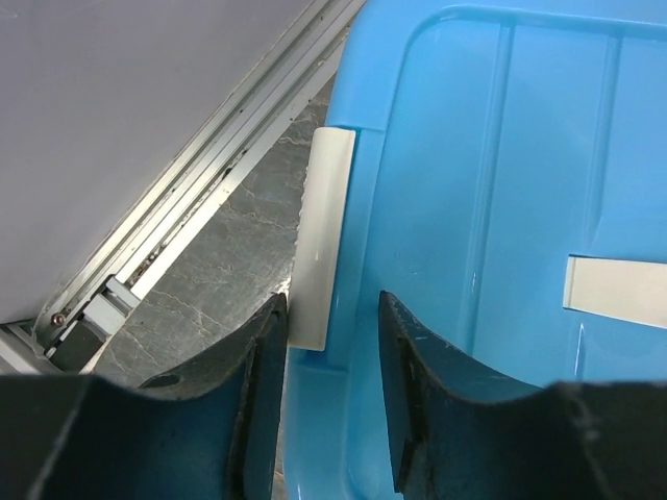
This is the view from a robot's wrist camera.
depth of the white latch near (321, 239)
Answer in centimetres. around 14.9 cm
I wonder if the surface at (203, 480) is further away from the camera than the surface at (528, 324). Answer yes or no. no
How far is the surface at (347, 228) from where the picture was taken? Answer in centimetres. around 15.3 cm
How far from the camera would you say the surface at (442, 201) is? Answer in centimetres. around 16.6 cm
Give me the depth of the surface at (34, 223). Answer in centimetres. around 28.9 cm
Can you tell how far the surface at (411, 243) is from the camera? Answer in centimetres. around 16.4 cm
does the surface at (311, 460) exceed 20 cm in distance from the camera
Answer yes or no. no
